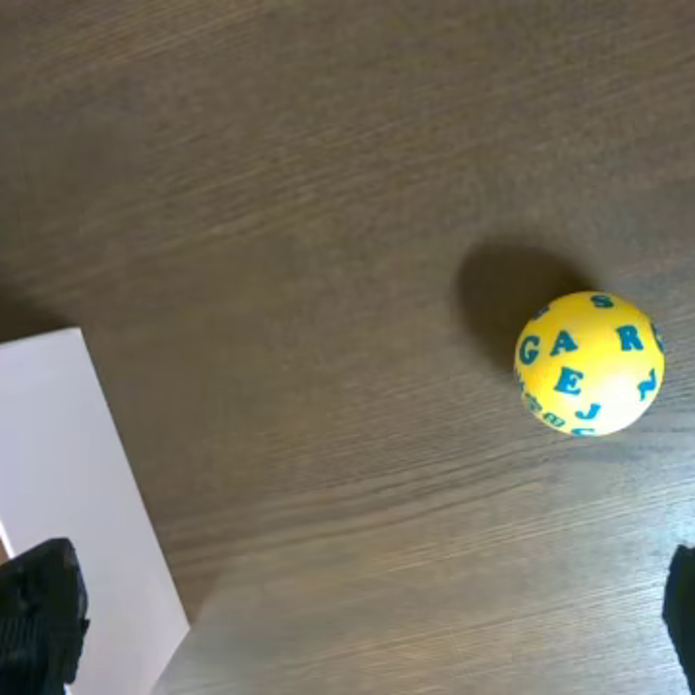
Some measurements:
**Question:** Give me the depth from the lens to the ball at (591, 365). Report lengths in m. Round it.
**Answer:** Roughly 0.26 m.

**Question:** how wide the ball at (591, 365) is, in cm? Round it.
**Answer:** Roughly 6 cm.

